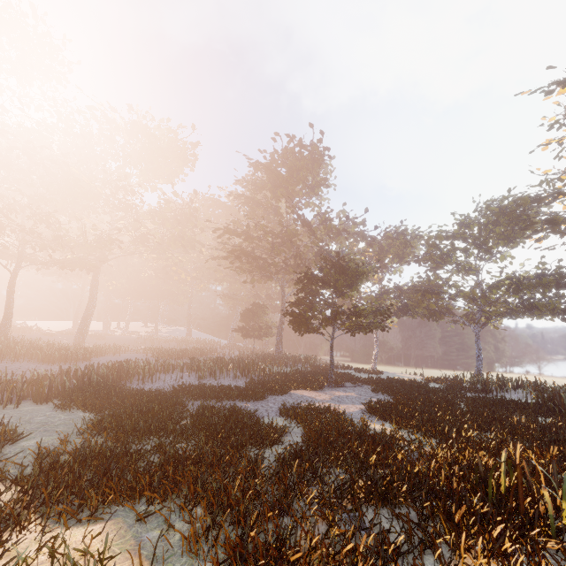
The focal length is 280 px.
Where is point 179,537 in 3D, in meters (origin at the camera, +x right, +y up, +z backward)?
(-1.57, -3.87, -4.31)

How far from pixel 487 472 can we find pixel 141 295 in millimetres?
63996

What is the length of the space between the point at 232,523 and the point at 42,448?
598cm

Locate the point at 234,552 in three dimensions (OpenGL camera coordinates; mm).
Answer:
(-632, -3533, -3713)

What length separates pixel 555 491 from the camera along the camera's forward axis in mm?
5316

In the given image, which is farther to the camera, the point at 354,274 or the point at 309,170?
the point at 309,170

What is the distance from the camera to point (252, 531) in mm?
4406

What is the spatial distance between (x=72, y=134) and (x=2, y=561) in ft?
148

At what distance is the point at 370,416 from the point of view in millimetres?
11391

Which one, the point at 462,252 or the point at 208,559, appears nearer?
the point at 208,559

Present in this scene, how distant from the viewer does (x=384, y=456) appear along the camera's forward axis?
7312 millimetres

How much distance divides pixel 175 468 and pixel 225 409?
5.15 metres

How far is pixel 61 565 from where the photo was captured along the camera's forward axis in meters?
3.65

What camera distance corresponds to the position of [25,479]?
574 centimetres

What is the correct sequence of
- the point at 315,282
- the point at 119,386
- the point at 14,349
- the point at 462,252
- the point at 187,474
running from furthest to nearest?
1. the point at 462,252
2. the point at 14,349
3. the point at 315,282
4. the point at 119,386
5. the point at 187,474

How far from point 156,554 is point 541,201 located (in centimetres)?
3429

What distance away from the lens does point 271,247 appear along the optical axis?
93.8 feet

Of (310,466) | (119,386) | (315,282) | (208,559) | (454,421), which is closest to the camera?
(208,559)

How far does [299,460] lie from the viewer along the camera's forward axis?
718 cm

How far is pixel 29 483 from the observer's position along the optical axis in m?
4.99

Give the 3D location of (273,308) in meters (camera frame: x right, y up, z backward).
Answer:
(-1.80, -4.88, -54.78)

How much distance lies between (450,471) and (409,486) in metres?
1.37

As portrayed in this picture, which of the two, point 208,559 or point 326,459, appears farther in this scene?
point 326,459
